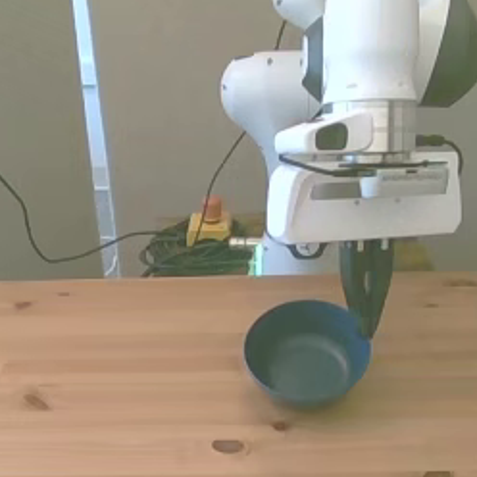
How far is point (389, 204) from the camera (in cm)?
71.3
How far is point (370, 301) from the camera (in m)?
0.735
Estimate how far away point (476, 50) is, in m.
0.743
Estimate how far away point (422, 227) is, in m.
0.730
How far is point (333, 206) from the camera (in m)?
0.694
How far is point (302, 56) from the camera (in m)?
0.744
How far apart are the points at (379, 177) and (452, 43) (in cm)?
15.9
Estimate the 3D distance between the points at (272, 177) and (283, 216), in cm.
4.8
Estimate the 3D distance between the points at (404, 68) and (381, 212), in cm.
12.8
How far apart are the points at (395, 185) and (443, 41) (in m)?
0.154
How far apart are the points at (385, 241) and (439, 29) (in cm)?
21.3
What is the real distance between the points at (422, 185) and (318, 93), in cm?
13.7
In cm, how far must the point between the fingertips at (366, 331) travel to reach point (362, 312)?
2.7
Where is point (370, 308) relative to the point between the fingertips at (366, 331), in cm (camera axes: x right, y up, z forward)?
0.0, 2.2, -1.7
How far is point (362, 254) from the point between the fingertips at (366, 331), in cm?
8.0
